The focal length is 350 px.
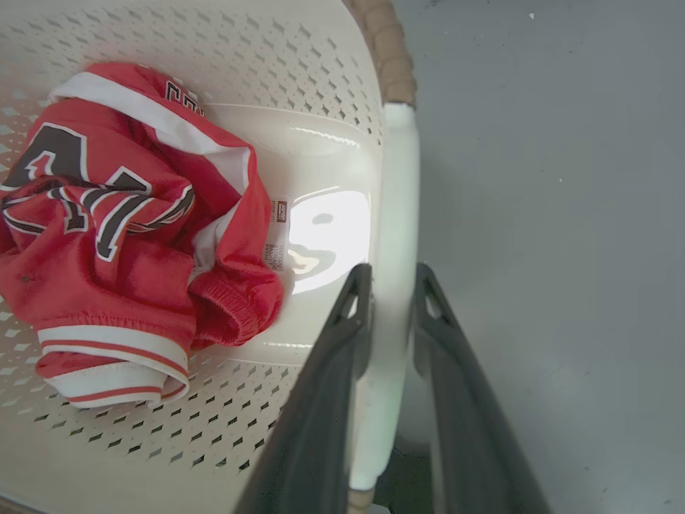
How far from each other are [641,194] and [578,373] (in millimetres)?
144

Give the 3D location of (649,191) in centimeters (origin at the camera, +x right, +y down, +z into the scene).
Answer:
(23.2, -5.0, 23.8)

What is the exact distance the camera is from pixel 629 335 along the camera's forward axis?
0.781ft

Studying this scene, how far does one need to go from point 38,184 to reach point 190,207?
0.259 feet

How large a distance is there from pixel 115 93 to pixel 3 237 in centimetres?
10.6

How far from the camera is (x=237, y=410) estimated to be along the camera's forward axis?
0.213 meters

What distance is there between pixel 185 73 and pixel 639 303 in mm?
349

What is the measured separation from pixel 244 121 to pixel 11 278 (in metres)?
0.159

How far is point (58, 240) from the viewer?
211 millimetres

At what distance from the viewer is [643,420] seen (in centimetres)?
24.1

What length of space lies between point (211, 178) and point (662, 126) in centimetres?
33.1

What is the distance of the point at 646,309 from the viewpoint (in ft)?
0.780

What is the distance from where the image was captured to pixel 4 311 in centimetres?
21.9

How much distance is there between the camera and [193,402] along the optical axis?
21.6 cm

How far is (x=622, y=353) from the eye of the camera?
0.781 ft

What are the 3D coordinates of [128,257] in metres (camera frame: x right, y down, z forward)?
(-0.120, 0.000, 0.213)

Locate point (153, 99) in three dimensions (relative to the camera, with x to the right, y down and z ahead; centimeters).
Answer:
(-11.3, -9.4, 22.2)

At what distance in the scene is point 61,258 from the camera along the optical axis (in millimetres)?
211
